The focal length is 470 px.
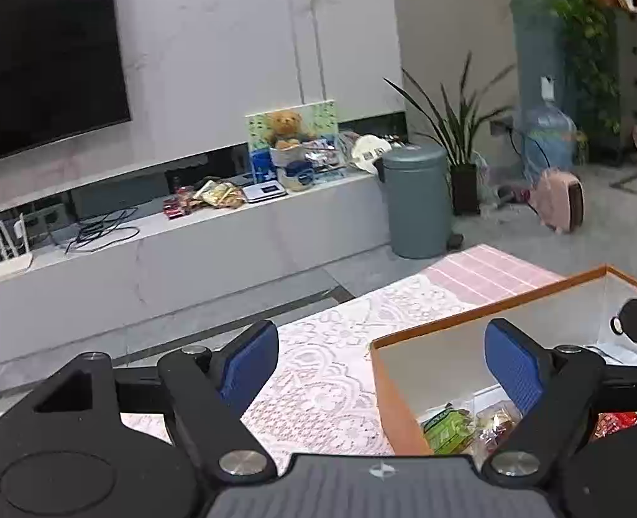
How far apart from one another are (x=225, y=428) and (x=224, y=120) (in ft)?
5.863

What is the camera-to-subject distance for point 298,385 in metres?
0.553

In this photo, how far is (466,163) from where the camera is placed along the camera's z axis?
196.8 centimetres

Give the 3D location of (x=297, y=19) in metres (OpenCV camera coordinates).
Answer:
(-0.107, -0.949, 1.685)

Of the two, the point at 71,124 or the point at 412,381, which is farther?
the point at 71,124

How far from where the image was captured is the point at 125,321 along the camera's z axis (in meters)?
1.581

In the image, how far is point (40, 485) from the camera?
0.054 meters

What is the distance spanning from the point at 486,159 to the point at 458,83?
0.443m

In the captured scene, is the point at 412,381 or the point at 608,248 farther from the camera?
the point at 608,248

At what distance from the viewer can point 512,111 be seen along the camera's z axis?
7.274 ft

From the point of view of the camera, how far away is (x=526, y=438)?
6.7 cm

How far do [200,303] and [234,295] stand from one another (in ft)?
0.432

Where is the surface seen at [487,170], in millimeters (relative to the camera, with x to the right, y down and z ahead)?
(796, -414, 2068)

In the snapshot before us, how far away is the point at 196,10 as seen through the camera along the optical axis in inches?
60.12

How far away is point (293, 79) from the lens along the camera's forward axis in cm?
177.0

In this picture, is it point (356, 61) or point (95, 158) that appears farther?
point (356, 61)

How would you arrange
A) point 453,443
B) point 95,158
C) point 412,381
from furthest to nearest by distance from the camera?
point 95,158 → point 412,381 → point 453,443

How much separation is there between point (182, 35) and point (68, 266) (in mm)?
927

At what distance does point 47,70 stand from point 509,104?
2142 mm

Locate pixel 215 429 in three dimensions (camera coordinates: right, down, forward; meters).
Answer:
(-0.018, 0.029, 0.075)

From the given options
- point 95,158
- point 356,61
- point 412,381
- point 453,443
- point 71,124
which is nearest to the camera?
point 453,443

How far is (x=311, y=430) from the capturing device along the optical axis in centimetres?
47.9

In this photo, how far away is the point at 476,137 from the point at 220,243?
1.389 meters
